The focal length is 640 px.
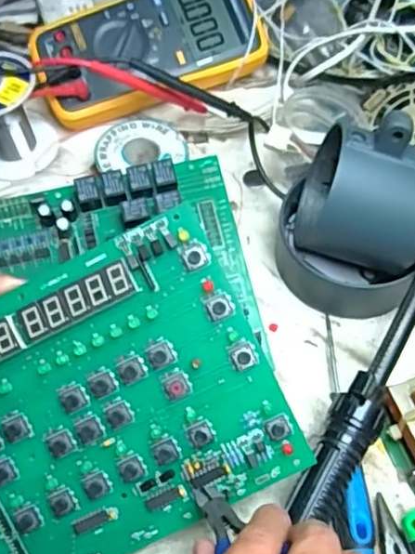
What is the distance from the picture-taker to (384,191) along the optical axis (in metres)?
0.39

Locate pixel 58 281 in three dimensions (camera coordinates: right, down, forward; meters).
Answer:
(-0.081, 0.004, 0.346)

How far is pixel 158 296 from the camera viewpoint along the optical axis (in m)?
0.35

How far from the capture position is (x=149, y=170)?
0.44 m

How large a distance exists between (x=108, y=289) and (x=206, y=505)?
0.13m

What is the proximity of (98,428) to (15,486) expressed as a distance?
0.191ft

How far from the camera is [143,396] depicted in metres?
0.34

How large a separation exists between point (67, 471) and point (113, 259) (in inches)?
4.72

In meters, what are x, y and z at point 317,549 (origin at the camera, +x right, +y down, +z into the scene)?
(0.046, 0.115, 0.255)

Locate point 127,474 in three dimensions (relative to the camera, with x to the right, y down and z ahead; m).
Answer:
(-0.044, 0.110, 0.341)

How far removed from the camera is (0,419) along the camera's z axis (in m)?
0.34

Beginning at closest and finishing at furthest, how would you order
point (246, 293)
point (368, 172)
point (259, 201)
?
point (368, 172) → point (246, 293) → point (259, 201)

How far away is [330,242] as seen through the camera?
0.41 m

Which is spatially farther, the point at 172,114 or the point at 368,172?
the point at 172,114

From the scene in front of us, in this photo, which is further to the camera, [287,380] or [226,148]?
[226,148]

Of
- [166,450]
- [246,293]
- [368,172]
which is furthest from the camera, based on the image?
[246,293]

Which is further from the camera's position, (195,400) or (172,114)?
(172,114)

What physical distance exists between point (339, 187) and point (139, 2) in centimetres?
24.5

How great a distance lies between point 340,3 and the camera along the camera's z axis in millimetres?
588

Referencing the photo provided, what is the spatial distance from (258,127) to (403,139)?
0.508 feet

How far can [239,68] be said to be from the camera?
0.53 metres

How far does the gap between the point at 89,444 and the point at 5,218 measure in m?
0.18

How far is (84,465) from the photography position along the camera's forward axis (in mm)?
342
